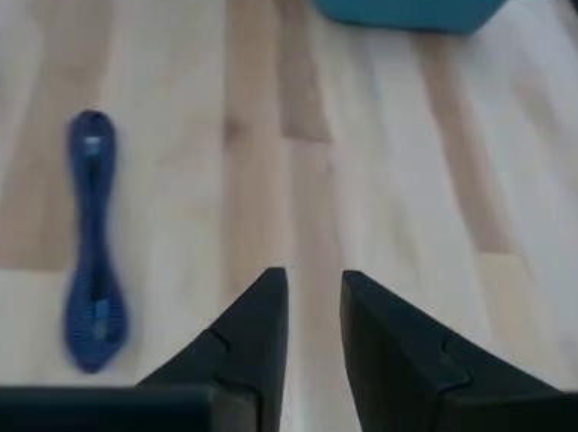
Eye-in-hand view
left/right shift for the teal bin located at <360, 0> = 6.7 cm to the right
